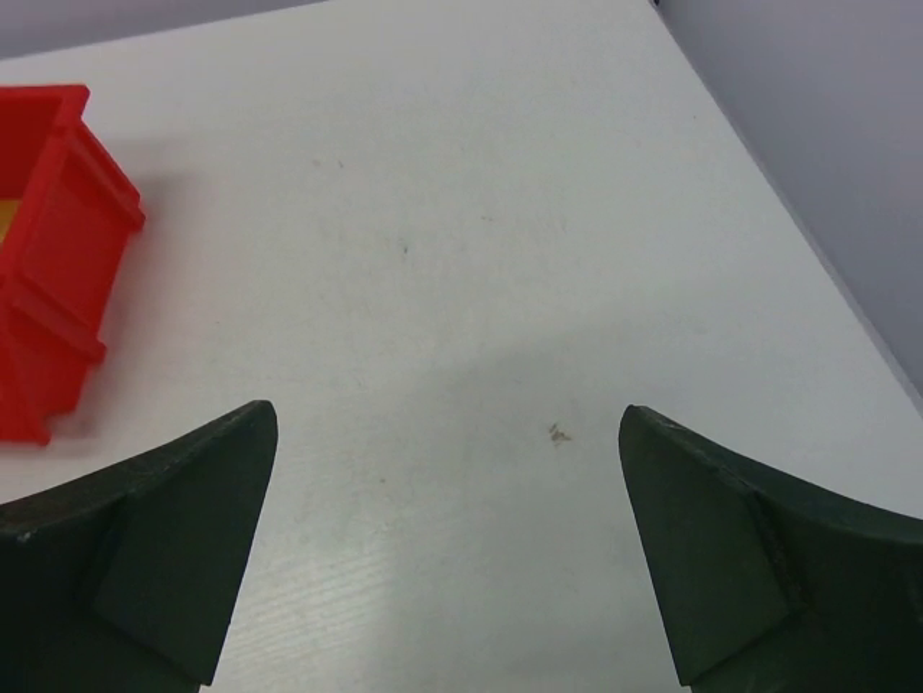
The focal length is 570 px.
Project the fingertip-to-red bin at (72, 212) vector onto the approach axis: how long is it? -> 0.154 m along the approach axis.
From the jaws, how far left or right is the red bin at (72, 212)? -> About 0.193 m to the left, I think.
